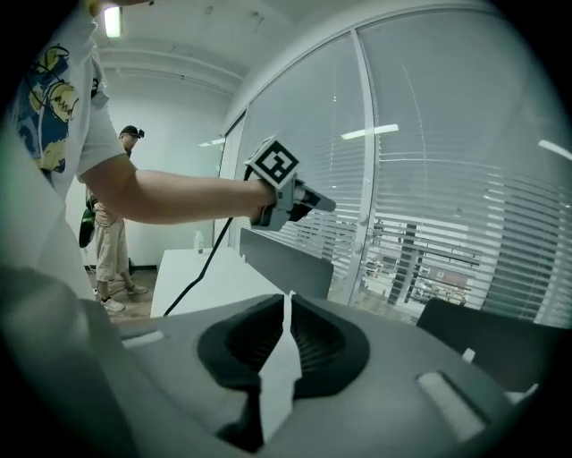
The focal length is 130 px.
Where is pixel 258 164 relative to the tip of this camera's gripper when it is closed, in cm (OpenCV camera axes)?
(-3.6, -14.8, 8.6)

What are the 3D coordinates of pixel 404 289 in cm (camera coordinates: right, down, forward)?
(36.9, 19.6, 32.1)

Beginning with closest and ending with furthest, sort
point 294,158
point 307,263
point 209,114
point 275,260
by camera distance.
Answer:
1. point 294,158
2. point 307,263
3. point 275,260
4. point 209,114

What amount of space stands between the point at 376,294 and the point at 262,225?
1.462ft

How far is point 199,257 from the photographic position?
959mm

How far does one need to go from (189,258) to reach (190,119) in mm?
2583

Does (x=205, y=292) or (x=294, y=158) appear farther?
(x=205, y=292)

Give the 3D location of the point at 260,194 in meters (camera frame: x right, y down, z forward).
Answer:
(-0.045, -0.055, 0.225)

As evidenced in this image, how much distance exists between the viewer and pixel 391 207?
1.216 ft

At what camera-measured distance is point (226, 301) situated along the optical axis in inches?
21.63

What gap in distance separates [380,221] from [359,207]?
0.289ft

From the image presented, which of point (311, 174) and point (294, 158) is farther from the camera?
point (311, 174)

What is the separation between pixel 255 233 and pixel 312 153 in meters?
0.616

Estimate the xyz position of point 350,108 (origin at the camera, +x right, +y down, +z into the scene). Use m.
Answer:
(0.285, -0.527, 0.454)

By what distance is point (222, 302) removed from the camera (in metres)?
0.533

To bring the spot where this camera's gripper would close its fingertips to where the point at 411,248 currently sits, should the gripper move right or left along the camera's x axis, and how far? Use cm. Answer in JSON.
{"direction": "right", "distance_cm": 38.5}

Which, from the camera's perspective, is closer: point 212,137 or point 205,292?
point 205,292

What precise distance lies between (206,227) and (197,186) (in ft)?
7.674

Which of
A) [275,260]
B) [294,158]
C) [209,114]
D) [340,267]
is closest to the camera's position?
[294,158]

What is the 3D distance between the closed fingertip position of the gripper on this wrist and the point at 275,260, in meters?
0.641

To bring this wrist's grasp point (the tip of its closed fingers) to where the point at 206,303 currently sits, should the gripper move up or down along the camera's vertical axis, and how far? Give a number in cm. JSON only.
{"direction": "down", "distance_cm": 29.0}

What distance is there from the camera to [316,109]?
0.594m

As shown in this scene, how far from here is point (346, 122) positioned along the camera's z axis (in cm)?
47.6

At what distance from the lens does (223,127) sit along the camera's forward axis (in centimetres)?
209.3

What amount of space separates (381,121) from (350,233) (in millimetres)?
456

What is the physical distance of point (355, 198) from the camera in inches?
18.15

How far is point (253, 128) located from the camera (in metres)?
1.147
